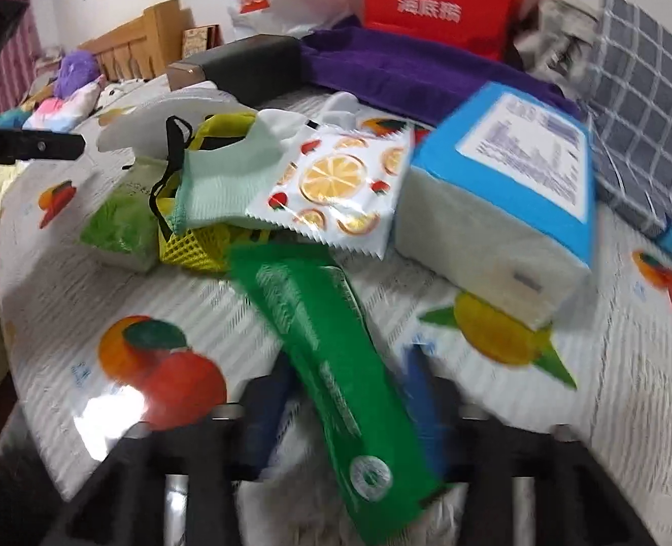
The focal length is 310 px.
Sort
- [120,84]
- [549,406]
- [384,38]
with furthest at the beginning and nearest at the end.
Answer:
[120,84] → [384,38] → [549,406]

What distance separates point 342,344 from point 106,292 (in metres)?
0.14

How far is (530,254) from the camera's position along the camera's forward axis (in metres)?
0.10

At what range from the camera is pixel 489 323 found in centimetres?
13.4

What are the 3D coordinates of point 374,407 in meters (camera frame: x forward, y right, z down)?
(0.097, 0.013, 0.045)

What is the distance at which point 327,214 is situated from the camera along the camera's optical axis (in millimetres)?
123

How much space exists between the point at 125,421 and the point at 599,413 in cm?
22.4

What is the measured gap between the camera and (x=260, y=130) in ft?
0.53

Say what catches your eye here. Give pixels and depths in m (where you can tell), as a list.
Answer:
- green packet (335,348): 0.106 m
- mint cloth (222,182): 0.144 m
- fruit-print packet (340,187): 0.124 m
- blue tissue pack (496,196): 0.105 m
- yellow net bag (198,243)

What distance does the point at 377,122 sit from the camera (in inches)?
9.69

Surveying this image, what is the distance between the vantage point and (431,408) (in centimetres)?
8.2

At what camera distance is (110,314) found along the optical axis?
140 mm

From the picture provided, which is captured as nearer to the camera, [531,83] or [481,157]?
[481,157]

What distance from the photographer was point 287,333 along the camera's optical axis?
11.0cm

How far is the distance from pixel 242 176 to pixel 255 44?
0.656 ft

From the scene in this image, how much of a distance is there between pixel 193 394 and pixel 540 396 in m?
0.15

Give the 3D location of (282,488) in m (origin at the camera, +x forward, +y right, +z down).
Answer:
(0.095, -0.021, 0.080)

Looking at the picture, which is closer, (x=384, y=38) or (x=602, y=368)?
(x=602, y=368)
